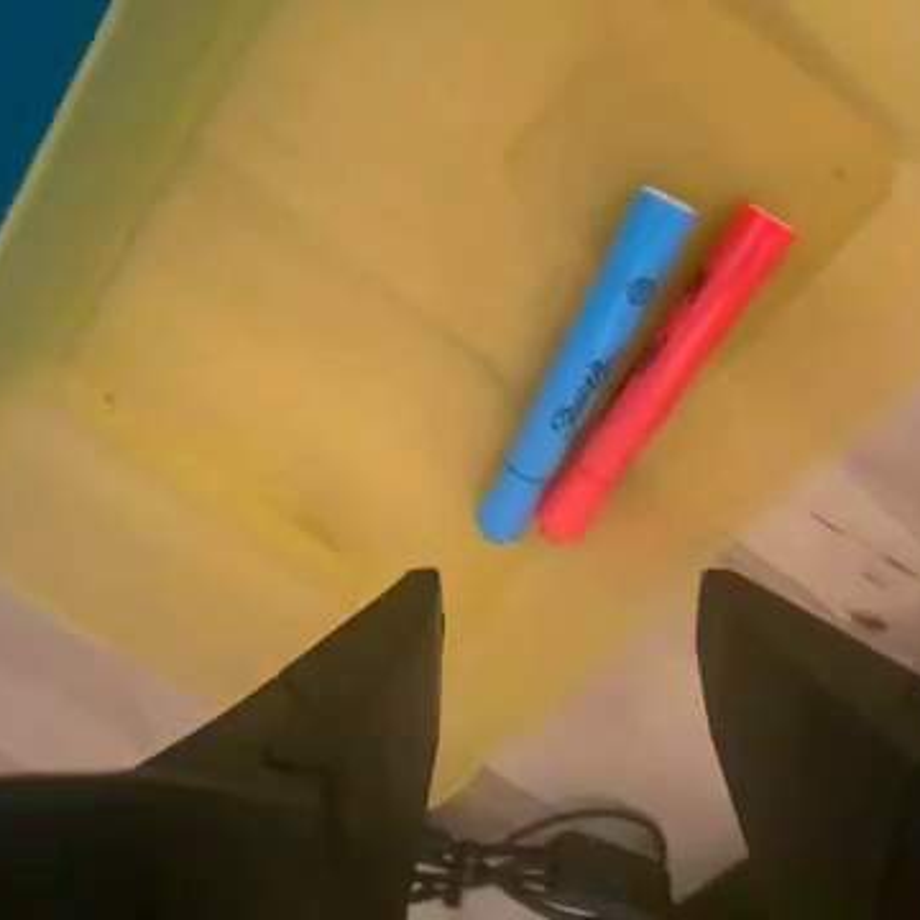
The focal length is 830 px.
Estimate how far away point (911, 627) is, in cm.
30.3
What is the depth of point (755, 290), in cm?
23.3
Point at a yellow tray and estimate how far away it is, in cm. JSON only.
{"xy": [200, 333], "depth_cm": 26.5}
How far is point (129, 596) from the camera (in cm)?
24.6
